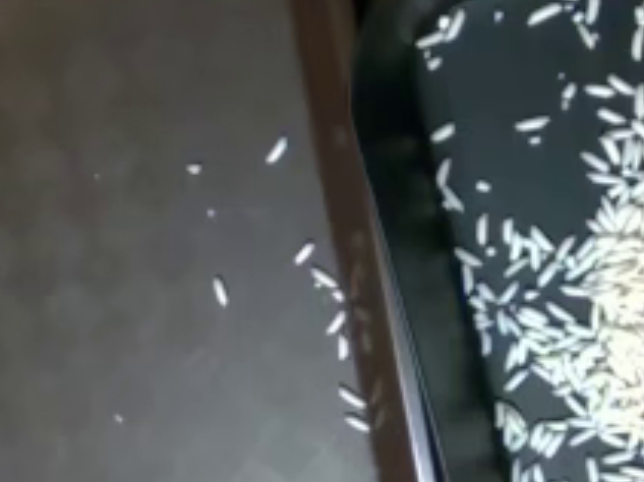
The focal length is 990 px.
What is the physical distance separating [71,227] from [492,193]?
96mm

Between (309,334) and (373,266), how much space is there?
22 millimetres

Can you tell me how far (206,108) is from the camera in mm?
218

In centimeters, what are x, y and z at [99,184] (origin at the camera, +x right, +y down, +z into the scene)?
(-5.2, -1.3, 22.6)

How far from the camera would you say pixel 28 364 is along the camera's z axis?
0.240 metres

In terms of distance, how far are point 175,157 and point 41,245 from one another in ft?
0.132

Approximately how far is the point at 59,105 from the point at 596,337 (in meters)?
0.130

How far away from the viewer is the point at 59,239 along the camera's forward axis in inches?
9.08

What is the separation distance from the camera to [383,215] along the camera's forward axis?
206 mm

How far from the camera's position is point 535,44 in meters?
0.207

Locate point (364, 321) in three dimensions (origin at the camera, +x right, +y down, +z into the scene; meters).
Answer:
(0.009, 0.018, 0.226)

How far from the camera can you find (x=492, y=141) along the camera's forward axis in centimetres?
21.3

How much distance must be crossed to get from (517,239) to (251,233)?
0.058 metres

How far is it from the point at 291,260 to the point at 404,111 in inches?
1.65

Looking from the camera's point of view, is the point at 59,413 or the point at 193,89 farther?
the point at 59,413

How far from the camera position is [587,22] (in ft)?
0.672

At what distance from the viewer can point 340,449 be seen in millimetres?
234

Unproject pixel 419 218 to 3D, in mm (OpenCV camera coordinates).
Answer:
(20, -5, 213)

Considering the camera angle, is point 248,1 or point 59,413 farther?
point 59,413

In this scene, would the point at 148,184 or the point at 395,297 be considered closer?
the point at 395,297

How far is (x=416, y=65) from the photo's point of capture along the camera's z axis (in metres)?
0.211
